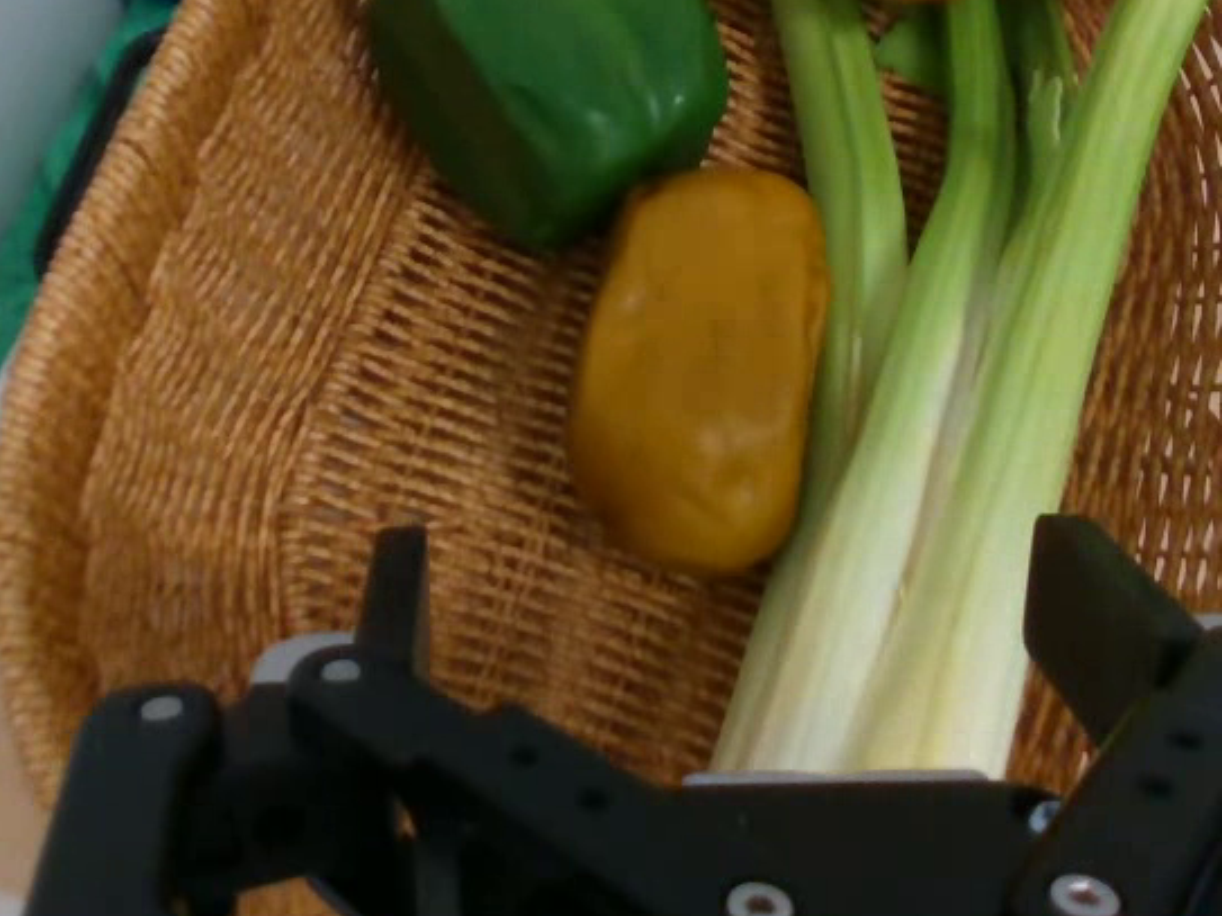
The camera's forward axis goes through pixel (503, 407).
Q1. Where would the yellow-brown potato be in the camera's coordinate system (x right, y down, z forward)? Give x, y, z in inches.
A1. (1.7, -0.6, 11.2)

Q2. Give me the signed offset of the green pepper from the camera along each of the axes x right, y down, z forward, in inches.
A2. (0.4, -3.0, 11.6)

